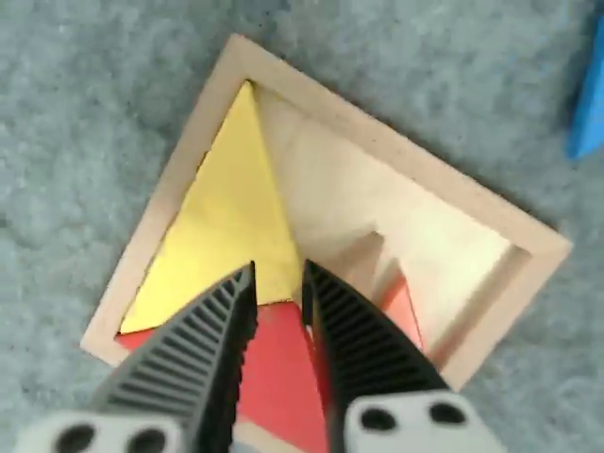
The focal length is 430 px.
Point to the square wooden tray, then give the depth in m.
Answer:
[377, 132], 0.123 m

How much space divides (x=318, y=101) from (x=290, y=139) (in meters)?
0.014

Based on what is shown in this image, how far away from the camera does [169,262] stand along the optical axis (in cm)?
13.7

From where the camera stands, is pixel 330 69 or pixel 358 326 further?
pixel 330 69

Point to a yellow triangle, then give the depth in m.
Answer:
(222, 227), 0.132 m

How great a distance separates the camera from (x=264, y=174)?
127 millimetres

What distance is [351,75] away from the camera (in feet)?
0.414

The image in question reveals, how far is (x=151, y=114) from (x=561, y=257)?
130mm

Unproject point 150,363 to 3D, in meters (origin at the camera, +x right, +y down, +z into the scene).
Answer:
(-0.028, 0.028, 0.086)

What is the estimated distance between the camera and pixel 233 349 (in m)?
0.098

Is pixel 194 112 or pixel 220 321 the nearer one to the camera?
pixel 220 321

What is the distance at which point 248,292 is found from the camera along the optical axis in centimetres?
11.4

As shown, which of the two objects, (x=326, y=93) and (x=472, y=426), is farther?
(x=326, y=93)

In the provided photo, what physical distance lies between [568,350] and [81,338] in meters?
0.169

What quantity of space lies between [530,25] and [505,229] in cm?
5.8

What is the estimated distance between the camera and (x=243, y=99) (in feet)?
0.402

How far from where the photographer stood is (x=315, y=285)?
0.374 feet

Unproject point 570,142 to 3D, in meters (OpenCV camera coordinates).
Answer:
(0.080, -0.023, 0.123)

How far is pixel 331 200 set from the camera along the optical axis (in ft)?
0.439
